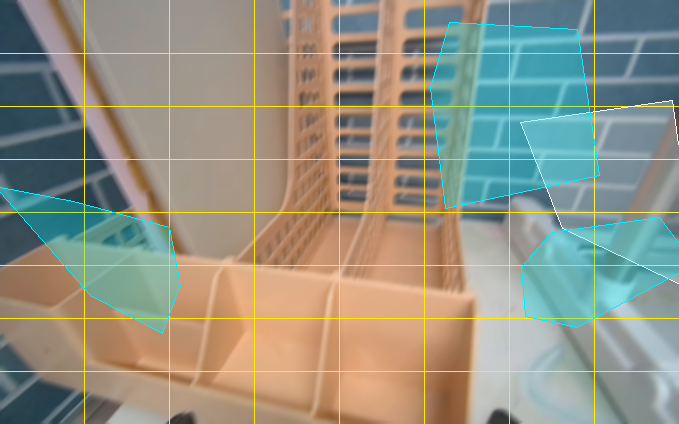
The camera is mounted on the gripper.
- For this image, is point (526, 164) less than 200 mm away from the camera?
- no
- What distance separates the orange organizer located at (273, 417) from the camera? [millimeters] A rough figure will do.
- 159 mm
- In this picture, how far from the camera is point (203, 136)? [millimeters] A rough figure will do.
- 248 mm
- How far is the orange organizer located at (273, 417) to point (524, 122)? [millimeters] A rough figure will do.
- 423 mm
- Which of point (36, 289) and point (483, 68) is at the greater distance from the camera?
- point (483, 68)
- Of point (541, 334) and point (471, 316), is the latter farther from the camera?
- no
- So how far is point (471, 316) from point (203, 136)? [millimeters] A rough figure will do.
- 230 mm
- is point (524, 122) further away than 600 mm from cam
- no
